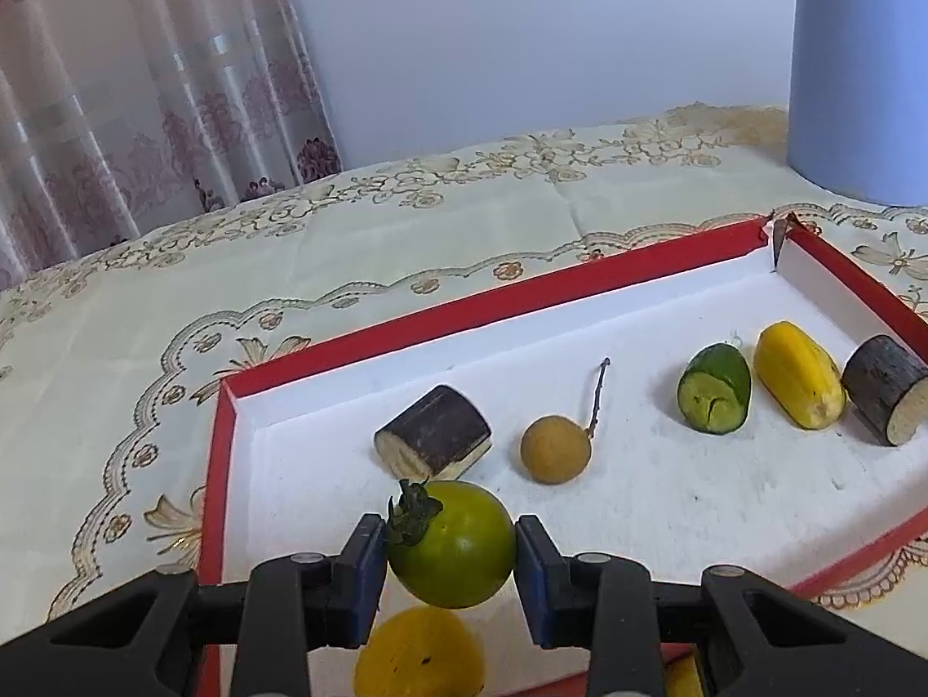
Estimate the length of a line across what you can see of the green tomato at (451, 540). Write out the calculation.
Real span ≈ 3.1 cm
Edges: (448, 609), (454, 481)
Span in the image = √((454 - 448)² + (609 - 481)²) = 128 px
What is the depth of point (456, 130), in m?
1.205
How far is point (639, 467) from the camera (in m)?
0.241
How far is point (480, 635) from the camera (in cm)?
19.8
